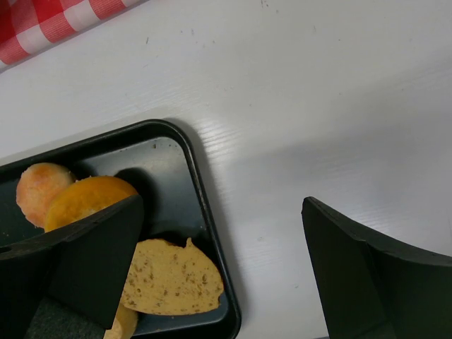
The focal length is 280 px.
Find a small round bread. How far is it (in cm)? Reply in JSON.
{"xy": [44, 180], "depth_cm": 26.5}
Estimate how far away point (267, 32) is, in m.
0.25
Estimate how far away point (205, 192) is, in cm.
28.1
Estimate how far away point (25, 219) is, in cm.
31.4
